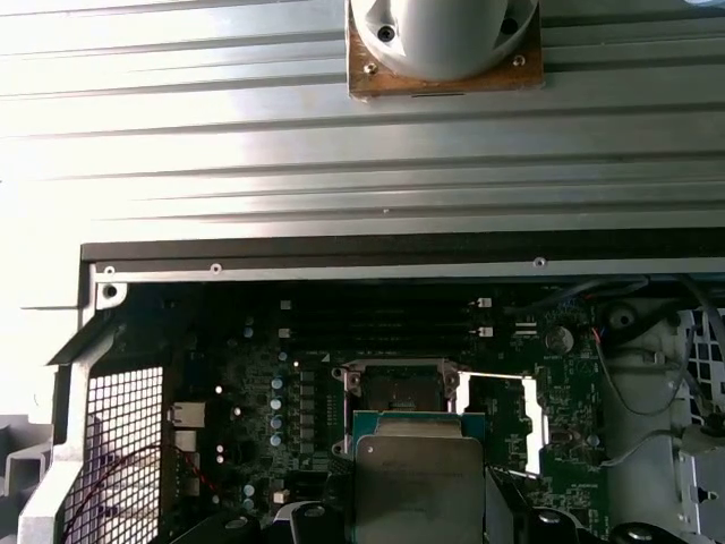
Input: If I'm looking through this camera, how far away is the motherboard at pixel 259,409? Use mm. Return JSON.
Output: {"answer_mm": 344}
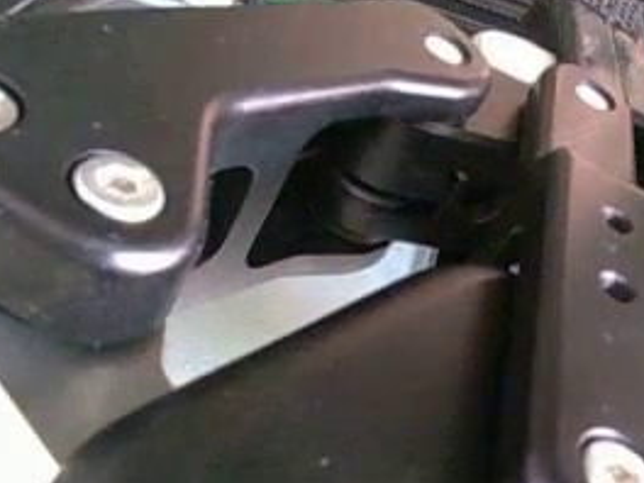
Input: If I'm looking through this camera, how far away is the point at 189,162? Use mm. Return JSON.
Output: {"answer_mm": 89}
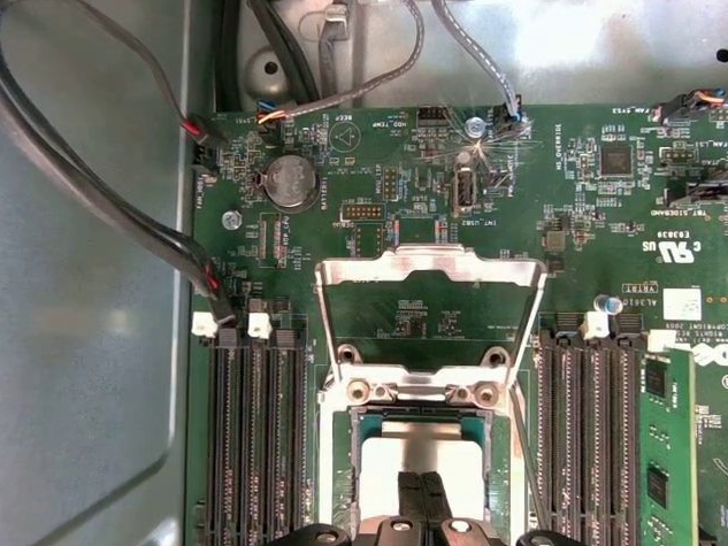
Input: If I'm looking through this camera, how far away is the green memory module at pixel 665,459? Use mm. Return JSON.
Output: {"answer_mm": 145}
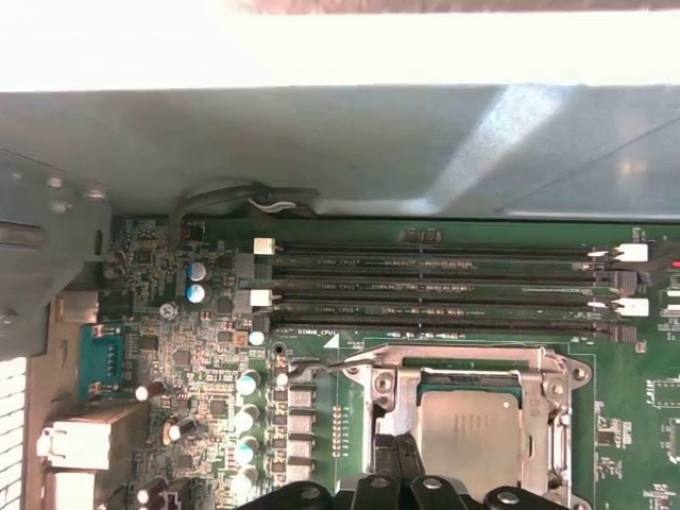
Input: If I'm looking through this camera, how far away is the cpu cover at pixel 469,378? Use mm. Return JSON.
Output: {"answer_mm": 172}
